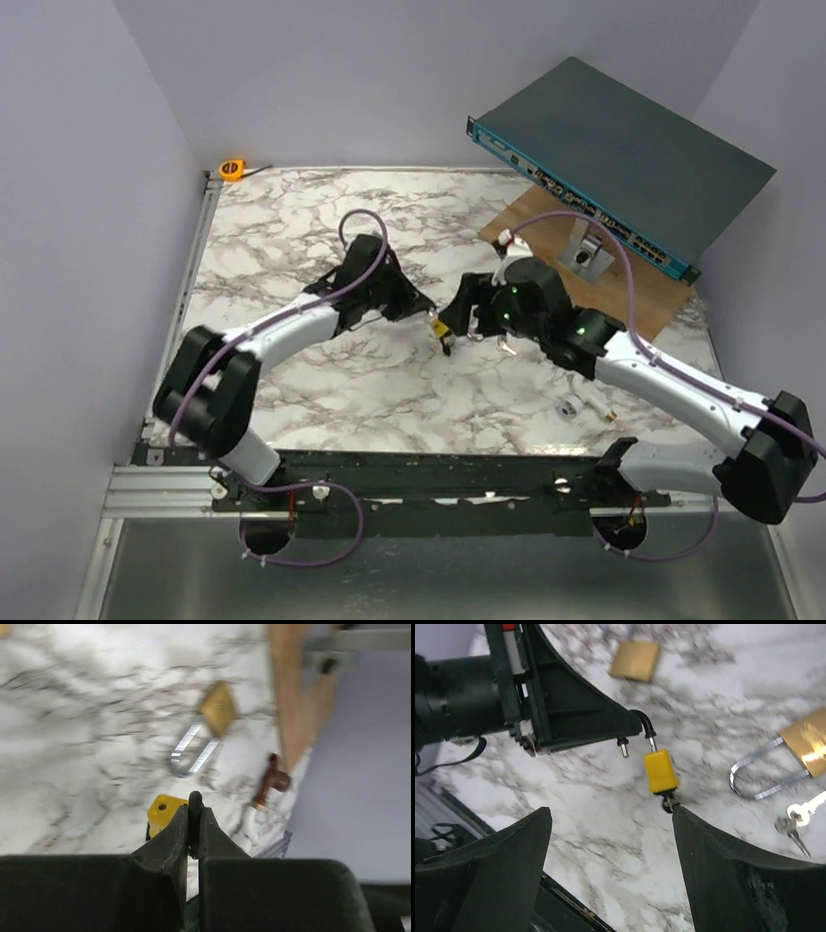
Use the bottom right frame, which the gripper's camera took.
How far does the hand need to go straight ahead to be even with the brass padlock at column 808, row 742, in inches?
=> about 4.1 in
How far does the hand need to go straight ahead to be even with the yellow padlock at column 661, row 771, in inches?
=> about 2.8 in
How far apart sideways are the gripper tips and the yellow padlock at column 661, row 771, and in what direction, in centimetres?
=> 4.2 cm right
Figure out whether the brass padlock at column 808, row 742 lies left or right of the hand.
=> right
